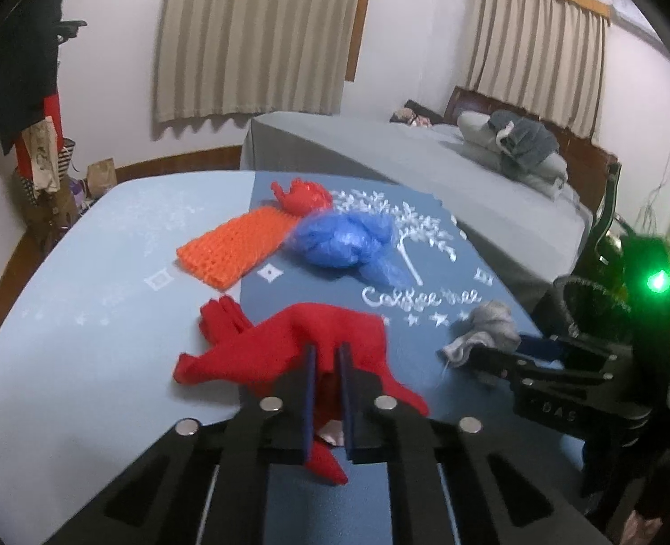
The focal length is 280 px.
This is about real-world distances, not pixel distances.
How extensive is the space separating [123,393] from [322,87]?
2.43 metres

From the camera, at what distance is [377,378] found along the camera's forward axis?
9.4 cm

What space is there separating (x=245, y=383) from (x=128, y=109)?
6.816ft

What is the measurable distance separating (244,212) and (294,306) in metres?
0.22

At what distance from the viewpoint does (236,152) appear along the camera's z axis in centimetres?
189.2

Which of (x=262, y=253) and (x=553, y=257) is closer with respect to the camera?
(x=262, y=253)

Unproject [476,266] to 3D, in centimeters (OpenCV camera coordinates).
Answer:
(17.8, -0.8, 31.3)

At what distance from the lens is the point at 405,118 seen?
2500 mm

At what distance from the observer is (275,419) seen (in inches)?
2.76

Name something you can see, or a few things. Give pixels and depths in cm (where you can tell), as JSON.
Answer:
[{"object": "bunched blue plastic bag", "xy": [344, 244], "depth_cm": 23.1}, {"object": "orange mesh sleeve", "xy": [237, 248]}, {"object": "crumpled red plastic bag", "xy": [302, 196], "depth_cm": 29.9}, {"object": "red cloth", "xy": [291, 347], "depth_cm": 13.2}]

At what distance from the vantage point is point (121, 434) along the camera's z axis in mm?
102

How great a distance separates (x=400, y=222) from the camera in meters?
0.37

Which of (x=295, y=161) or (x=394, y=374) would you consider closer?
(x=394, y=374)

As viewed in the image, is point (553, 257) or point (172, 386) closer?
point (172, 386)

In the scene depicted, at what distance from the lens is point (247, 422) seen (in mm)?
66

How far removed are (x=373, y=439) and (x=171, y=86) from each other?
6.807 ft

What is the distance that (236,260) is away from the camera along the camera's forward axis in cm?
23.0

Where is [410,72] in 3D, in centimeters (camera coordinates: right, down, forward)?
(84.7, -221.3, 235.9)
